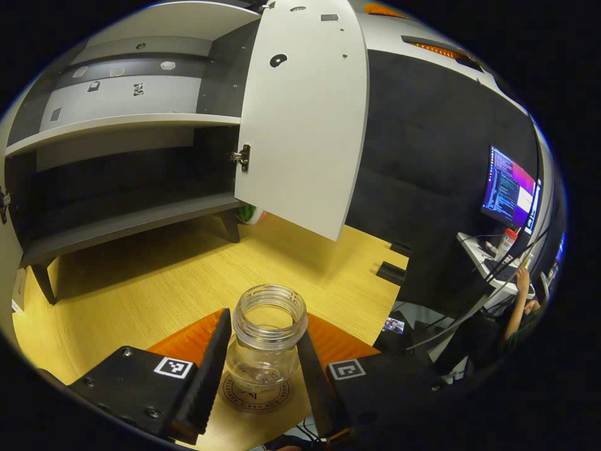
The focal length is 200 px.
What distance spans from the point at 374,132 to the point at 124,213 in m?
1.171

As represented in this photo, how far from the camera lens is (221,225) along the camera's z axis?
54.0 centimetres

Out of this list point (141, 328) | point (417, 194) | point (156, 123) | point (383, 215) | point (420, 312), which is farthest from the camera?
point (420, 312)

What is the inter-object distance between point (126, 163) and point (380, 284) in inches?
28.66

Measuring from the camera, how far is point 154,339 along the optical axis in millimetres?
188

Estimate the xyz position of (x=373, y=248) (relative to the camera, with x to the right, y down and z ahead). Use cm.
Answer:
(22.7, 7.8, 58.6)

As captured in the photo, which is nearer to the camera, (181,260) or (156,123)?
(156,123)

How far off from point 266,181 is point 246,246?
0.208 meters

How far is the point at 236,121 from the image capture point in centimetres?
32.9

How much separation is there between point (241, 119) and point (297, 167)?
0.179 metres

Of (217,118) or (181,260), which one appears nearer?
(217,118)

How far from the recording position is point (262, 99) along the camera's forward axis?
0.292 metres

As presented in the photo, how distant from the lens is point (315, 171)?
0.939 feet

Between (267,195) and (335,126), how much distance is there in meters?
0.182

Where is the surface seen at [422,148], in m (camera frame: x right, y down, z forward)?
(0.679, -0.457, 0.857)

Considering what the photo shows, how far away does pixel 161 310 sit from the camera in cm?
24.1

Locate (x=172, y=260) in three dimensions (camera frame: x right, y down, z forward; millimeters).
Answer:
(-273, 86, 360)

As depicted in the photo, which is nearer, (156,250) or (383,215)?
(156,250)

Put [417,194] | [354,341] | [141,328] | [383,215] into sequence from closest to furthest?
[354,341]
[141,328]
[417,194]
[383,215]

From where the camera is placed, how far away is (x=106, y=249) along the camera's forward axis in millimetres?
311

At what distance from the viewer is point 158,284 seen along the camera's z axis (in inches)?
11.34

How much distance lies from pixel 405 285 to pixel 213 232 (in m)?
1.327

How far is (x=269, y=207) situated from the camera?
1.180 ft
